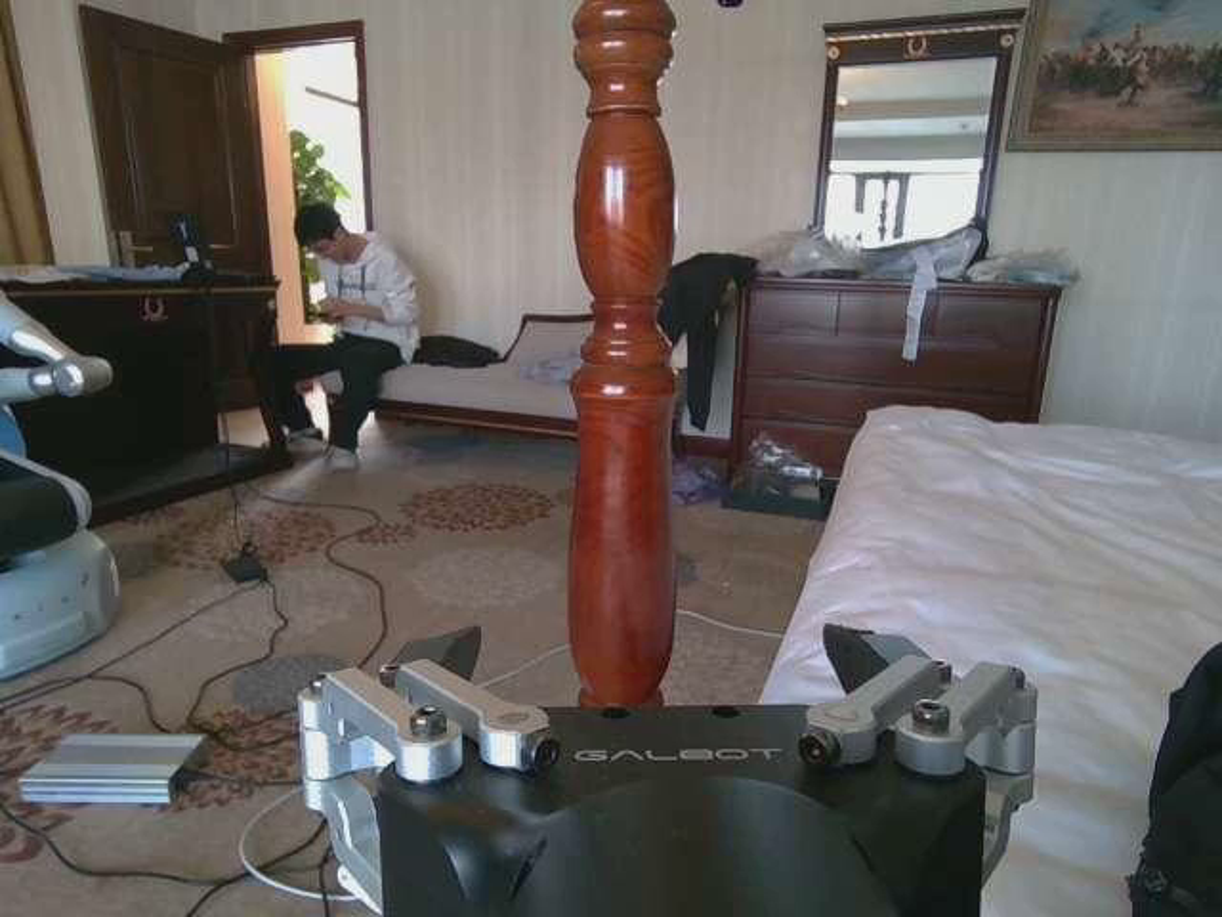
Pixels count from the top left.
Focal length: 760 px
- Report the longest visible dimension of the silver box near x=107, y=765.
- ~0.25 meters.
